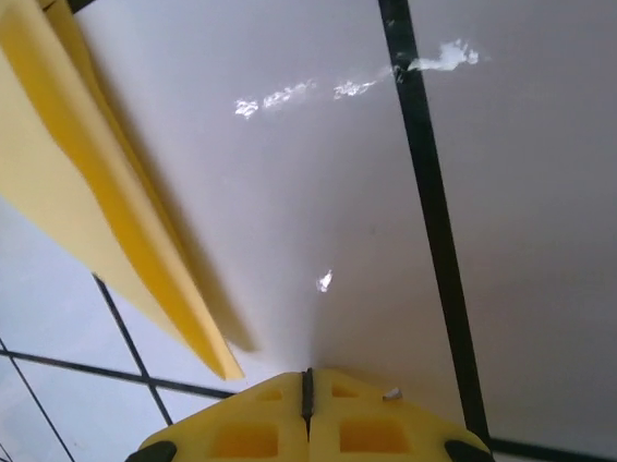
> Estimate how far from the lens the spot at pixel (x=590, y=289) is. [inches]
~2.4 in.
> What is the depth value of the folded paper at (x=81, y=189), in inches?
~4.3 in.
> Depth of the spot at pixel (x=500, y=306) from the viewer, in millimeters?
~69 mm.
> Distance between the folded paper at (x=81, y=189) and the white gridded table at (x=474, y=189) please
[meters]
~0.095 m.
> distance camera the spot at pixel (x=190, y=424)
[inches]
~2.6 in.
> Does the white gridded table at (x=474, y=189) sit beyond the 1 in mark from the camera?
Yes.
